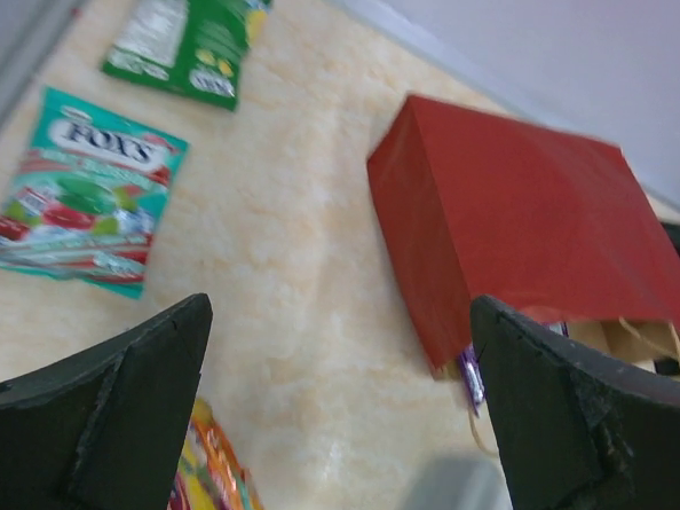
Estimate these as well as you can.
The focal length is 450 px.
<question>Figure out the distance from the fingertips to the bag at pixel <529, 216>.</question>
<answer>31.4 centimeters</answer>
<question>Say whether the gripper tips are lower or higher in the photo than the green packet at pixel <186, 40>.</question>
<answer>lower</answer>
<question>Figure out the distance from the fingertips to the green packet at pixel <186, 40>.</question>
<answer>42.5 centimeters</answer>
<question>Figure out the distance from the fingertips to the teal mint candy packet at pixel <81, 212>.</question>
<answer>33.5 centimeters</answer>
